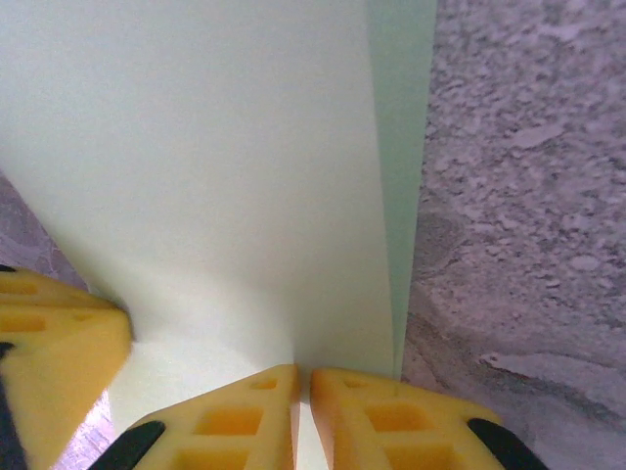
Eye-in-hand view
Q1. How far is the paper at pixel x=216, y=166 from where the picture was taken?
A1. ~7.8 cm

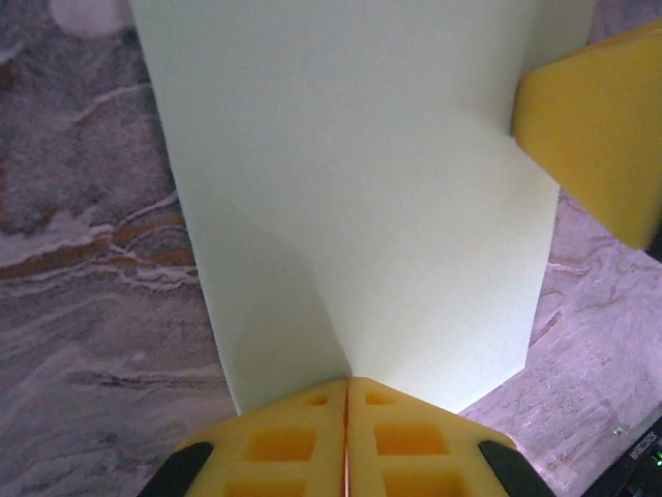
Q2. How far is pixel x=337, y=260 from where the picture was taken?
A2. ~7.6 cm

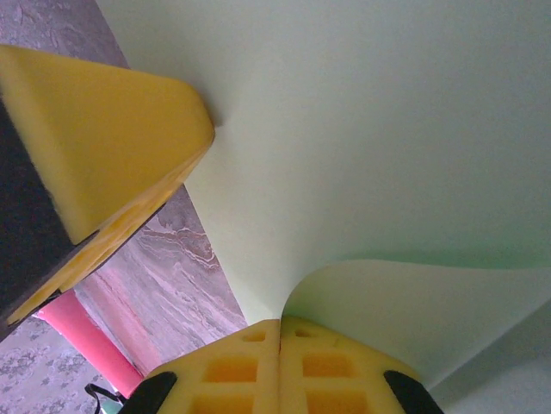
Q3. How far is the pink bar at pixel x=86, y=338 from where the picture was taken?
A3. ~34.0 cm

